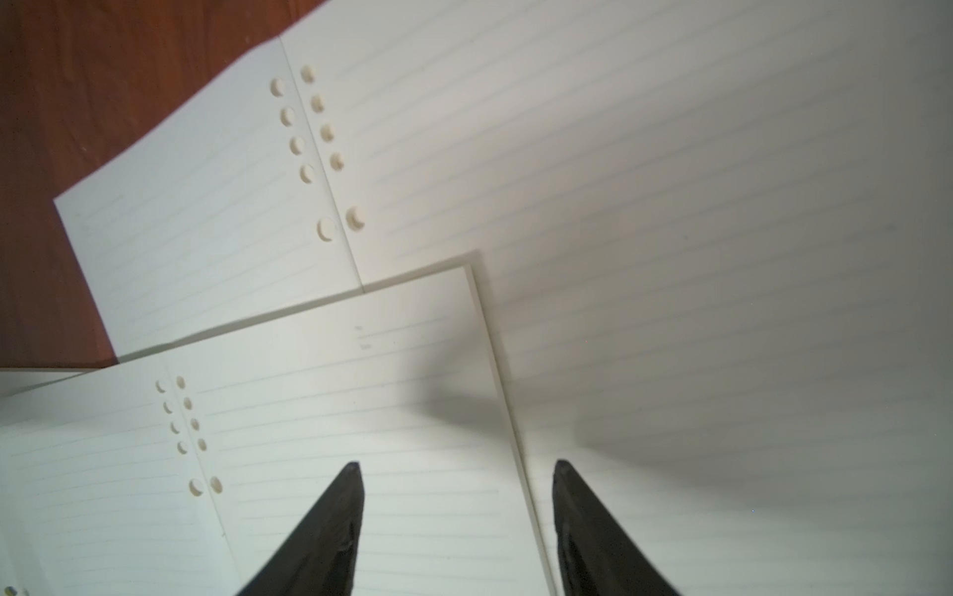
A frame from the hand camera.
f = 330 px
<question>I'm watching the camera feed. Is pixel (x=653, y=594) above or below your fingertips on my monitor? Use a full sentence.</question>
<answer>Pixel (x=653, y=594) appears below the fingertips in the picture.</answer>
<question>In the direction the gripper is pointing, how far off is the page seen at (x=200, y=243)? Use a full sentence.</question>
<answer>The axial distance from the jaws to the page seen at (x=200, y=243) is 2.7 inches.</answer>
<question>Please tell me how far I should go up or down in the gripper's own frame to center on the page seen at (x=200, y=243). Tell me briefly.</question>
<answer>Move the gripper 1.8 inches up.</answer>
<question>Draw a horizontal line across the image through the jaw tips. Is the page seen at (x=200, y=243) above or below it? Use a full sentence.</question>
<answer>The page seen at (x=200, y=243) appears above the jaw tips in the image.</answer>
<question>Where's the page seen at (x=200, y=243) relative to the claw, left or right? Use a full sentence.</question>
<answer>Relative to the end effector, the page seen at (x=200, y=243) falls on the left.</answer>
